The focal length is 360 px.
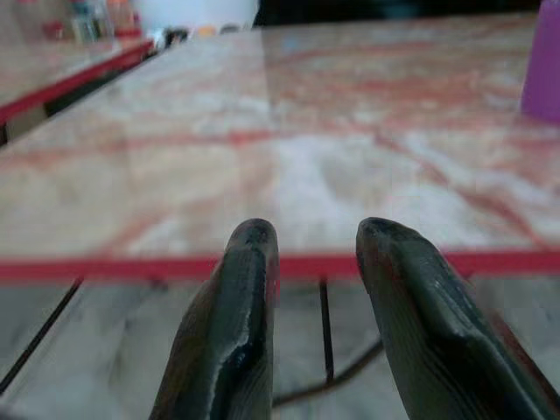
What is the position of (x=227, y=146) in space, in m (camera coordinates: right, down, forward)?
(-0.041, -0.048, 0.280)

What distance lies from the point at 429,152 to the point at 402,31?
2.026ft

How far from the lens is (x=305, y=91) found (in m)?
0.394

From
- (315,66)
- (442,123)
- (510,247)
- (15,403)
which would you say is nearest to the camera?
(510,247)

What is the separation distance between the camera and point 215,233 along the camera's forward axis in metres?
0.189

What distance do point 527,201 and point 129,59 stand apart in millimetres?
861

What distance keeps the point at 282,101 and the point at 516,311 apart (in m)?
1.008

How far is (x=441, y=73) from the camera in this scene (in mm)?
423

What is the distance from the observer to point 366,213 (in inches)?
7.65

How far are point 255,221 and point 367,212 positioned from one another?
0.110m

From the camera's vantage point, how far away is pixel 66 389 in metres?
0.915

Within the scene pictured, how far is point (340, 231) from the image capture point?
0.182 m

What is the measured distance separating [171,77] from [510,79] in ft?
1.399

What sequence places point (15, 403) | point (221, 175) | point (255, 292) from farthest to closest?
point (15, 403) > point (221, 175) > point (255, 292)

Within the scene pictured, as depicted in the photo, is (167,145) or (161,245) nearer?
(161,245)

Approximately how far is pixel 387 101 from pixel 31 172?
313mm

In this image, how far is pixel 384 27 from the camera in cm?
80.7

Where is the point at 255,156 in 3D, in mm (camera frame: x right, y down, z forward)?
(-17, -38, 261)

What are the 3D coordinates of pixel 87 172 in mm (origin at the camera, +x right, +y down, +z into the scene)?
(-142, -26, 260)

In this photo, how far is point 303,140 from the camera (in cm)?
27.9

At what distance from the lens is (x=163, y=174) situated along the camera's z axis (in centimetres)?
24.8

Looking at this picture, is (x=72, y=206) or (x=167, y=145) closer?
(x=72, y=206)
